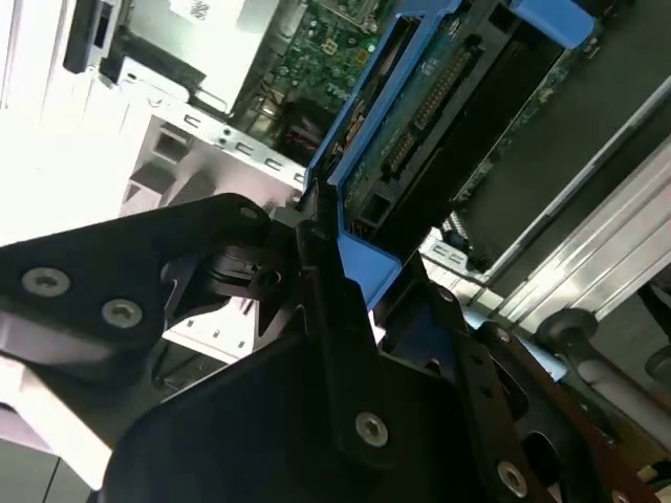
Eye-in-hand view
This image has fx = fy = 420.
### Find the depth of the spot at [267, 283].
A: 34.4 centimetres
B: 19.5 centimetres
C: 6.3 centimetres
D: 11.0 centimetres
D

### Estimate the distance between the camera and the spot at [278, 156].
A: 14.6 centimetres
B: 28.7 centimetres
B

### Please verify whether the lens is less than 25 centimetres from the spot at [147, 147].
A: Yes
B: No
B

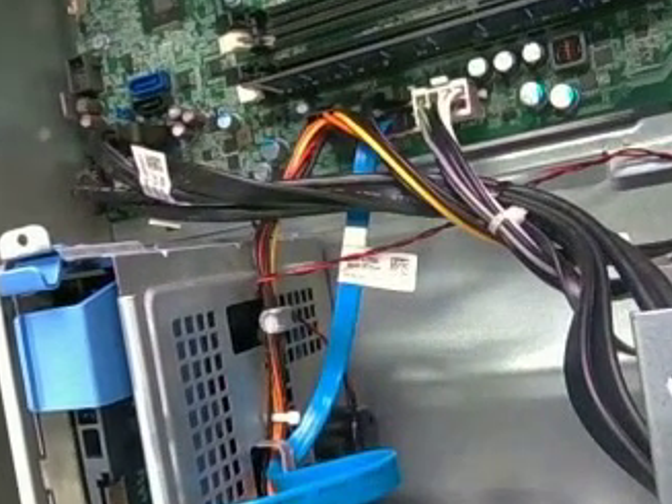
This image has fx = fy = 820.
### Find the depth of the spot at [134, 15].
A: 71.9 centimetres
B: 34.9 centimetres
C: 17.0 centimetres
B

### Estimate the distance between the camera and the spot at [200, 476].
A: 22.4 centimetres
B: 15.5 centimetres
C: 7.5 centimetres
D: 10.8 centimetres
A

### Please verify whether the lens is less than 9 centimetres from the spot at [89, 305].
A: No
B: Yes
A

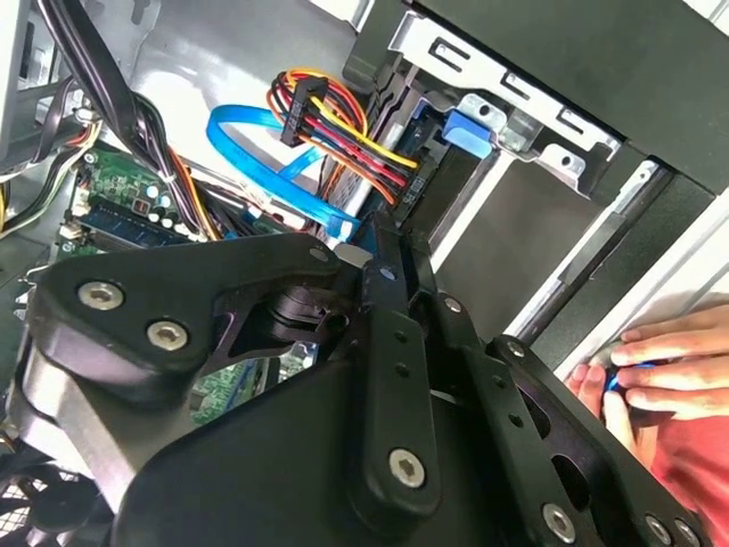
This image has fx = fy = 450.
### Find the depth of the spot at [121, 243].
A: 46.7 centimetres
B: 30.0 centimetres
B

### Estimate the distance between the camera and the spot at [663, 43].
A: 23.9 centimetres
B: 82.2 centimetres
C: 44.3 centimetres
D: 12.9 centimetres
D

### Please verify whether the lens is less than 10 centimetres from the spot at [237, 223].
A: No
B: Yes
A

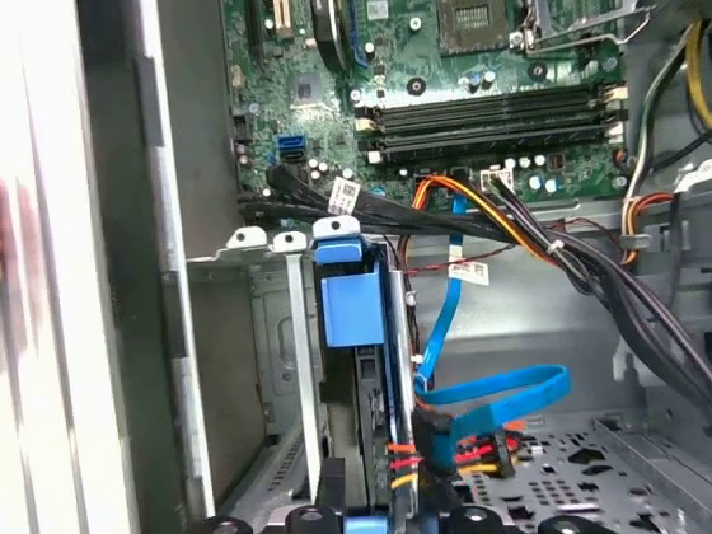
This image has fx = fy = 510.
### Find the depth of the spot at [528, 159].
A: 15.7 centimetres
B: 30.8 centimetres
B

### Estimate the distance between the camera and the spot at [664, 410].
A: 29.6 centimetres
B: 62.6 centimetres
A

### Please verify whether the lens is less than 20 centimetres from the spot at [685, 107].
A: Yes
B: No
B

